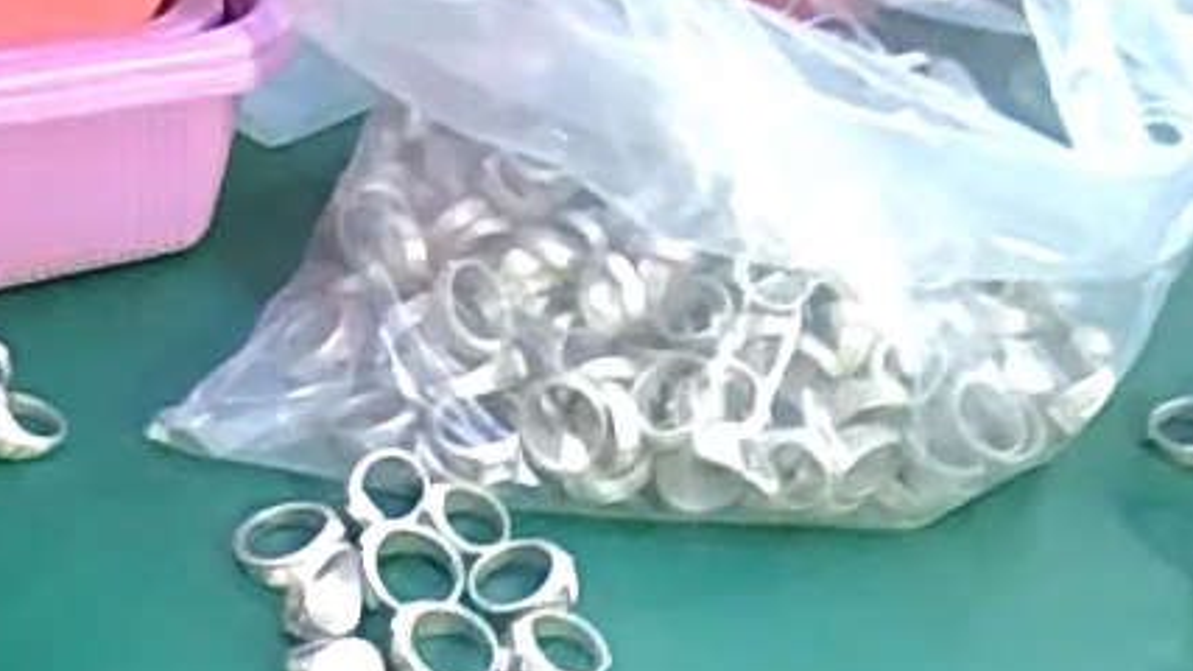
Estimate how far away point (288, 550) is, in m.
0.401
